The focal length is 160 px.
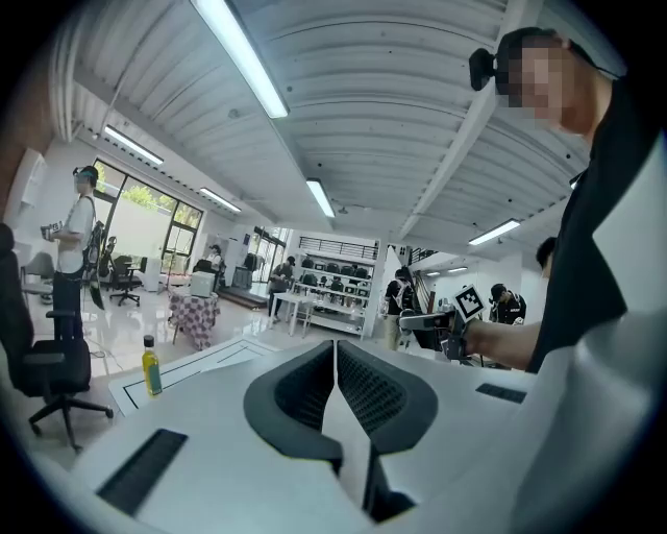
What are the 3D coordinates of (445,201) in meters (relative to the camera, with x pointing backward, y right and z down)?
(-2.491, 2.060, -1.196)

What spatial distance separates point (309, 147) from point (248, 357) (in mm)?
2488

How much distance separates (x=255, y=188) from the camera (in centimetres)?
323.9

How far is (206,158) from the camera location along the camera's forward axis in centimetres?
210.0

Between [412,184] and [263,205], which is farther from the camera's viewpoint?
[263,205]

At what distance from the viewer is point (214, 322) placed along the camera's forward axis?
1.813 meters

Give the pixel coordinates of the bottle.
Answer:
(151, 367)

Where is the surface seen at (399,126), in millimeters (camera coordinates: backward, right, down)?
(-1341, 711, -1538)

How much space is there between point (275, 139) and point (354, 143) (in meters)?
1.091

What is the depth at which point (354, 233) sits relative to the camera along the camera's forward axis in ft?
14.961

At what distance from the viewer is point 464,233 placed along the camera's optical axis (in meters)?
3.424

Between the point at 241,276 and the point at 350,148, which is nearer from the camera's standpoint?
the point at 350,148

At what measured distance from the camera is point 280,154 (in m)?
2.092

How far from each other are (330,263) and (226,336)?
299.0cm

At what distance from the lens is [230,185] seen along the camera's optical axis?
119.56 inches

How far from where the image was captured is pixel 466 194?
6.849ft

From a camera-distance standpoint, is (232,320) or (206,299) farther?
(232,320)

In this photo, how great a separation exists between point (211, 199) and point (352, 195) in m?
4.570
